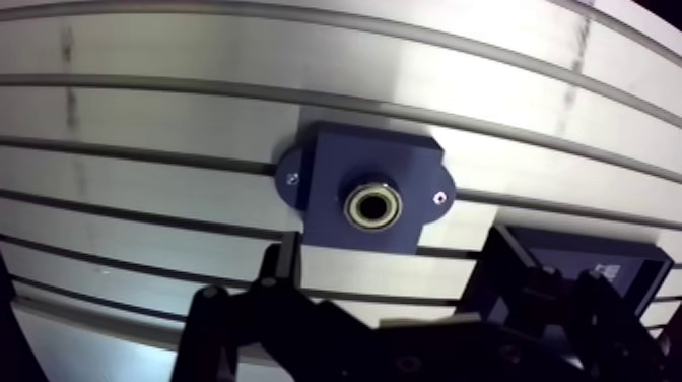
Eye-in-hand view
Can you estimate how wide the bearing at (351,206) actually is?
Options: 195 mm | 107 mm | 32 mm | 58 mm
32 mm
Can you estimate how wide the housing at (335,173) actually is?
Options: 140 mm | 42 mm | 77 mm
77 mm
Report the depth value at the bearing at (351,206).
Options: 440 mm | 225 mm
225 mm
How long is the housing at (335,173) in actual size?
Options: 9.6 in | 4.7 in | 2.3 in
4.7 in
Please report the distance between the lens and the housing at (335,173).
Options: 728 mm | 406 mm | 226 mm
226 mm
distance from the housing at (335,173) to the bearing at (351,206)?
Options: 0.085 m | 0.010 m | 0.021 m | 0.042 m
0.021 m
